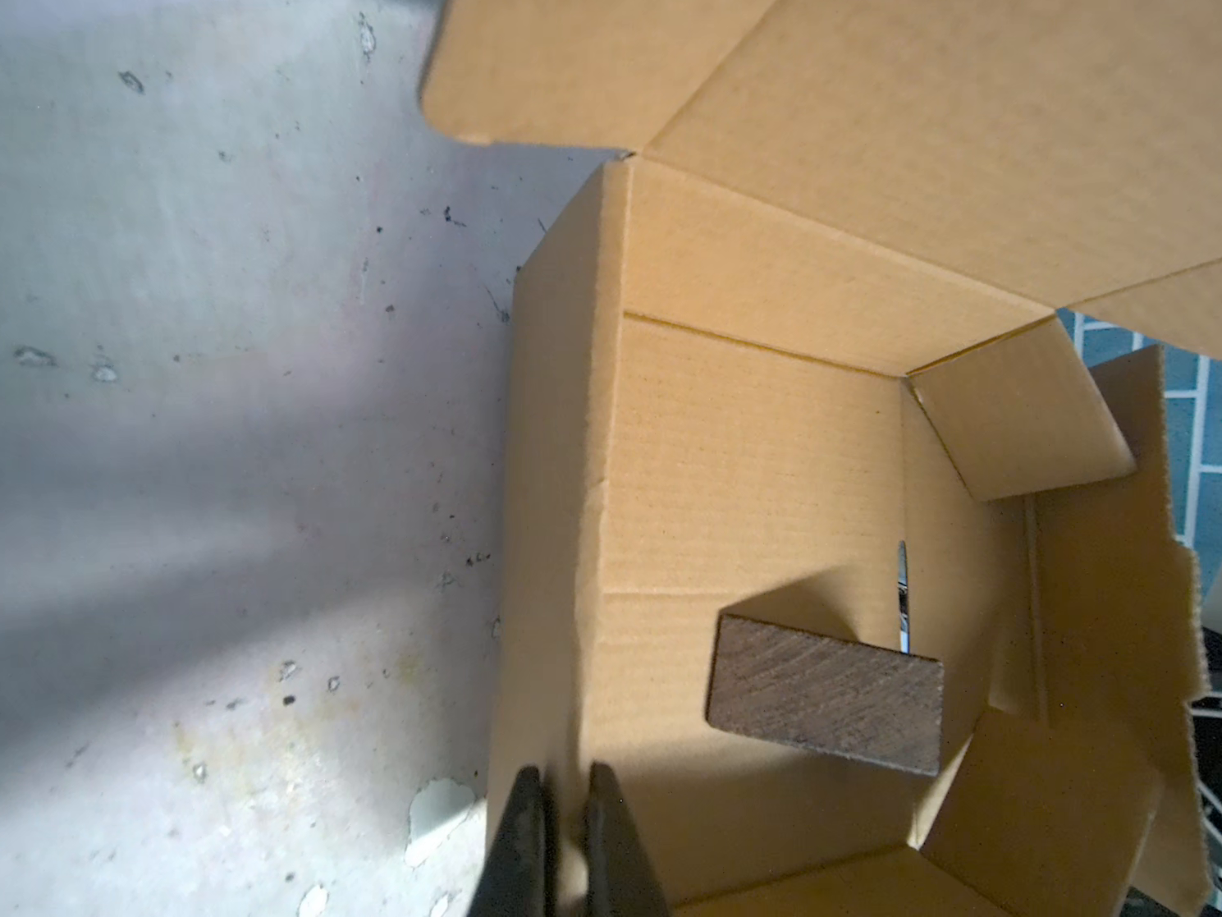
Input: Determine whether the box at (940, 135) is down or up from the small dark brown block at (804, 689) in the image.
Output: Up.
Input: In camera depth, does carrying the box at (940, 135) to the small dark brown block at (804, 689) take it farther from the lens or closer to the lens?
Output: Farther.
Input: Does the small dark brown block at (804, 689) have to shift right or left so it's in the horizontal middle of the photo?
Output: Left.
